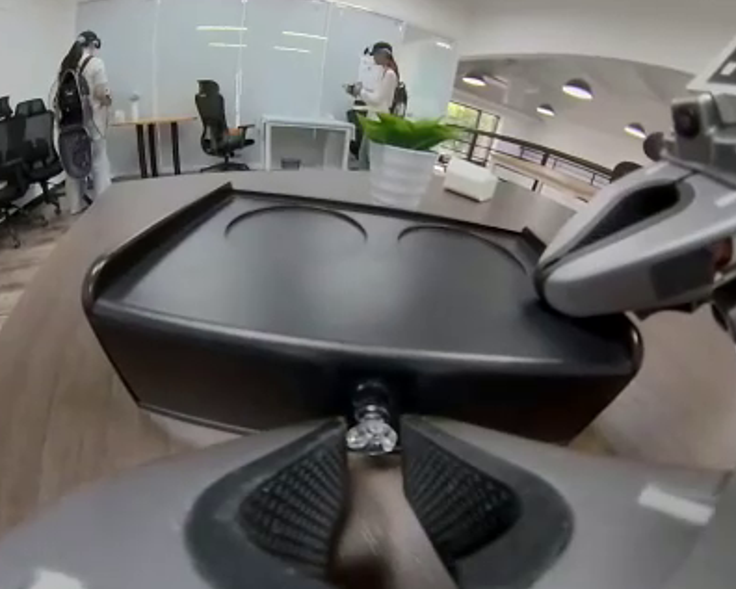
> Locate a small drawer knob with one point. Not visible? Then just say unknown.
[368, 424]
